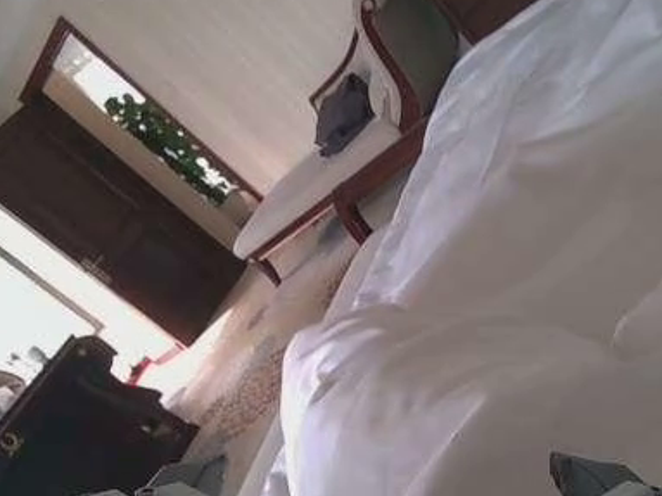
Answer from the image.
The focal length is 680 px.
Check which of the surface at (303, 213) and the surface at (287, 178) is farther from the camera.
the surface at (287, 178)
Which is nearest the camera out of the surface at (483, 165) and the surface at (11, 228)?
the surface at (483, 165)
Where along the depth axis is the surface at (244, 106), counting from the camera?
4.40 metres
Taking 9.9 metres as the threshold, is the surface at (171, 287) beyond it from the camera?
nope
Depth of the surface at (241, 374) from the viewer?
3.59 metres
Please determine how far apart the surface at (303, 213) and the surface at (241, 374) are.
0.94 metres
How far is the surface at (171, 287) located from the surface at (483, 165)?
4.36 metres
